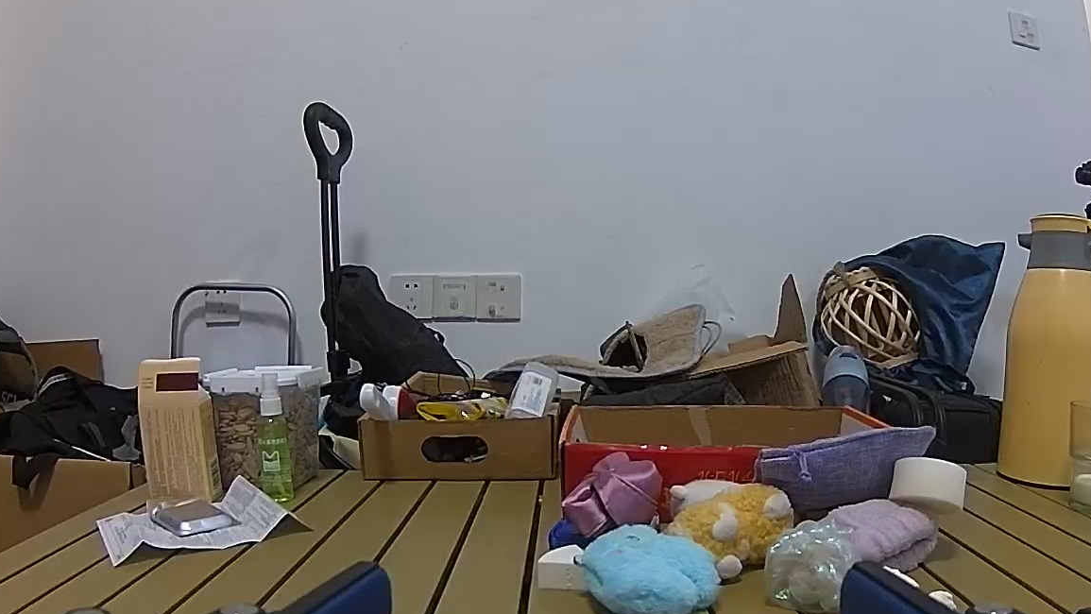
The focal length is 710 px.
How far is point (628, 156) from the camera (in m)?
1.322
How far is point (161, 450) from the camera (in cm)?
59.9
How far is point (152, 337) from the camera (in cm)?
129.0
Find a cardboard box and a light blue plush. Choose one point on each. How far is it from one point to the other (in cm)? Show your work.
Cardboard box: pixel (681, 452), depth ≈ 59.7 cm
Light blue plush: pixel (639, 572), depth ≈ 40.8 cm
Offset across the image ≈ 6.9 cm
Depth offset = 59.7 − 40.8 = 18.9 cm
Straight-line distance = √(offset across the image² + depth offset²) = √(6.9² + 18.9²) = 20.1 cm
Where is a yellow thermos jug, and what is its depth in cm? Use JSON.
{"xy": [1065, 342], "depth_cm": 66.6}
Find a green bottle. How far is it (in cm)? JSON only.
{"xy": [272, 435], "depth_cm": 64.4}
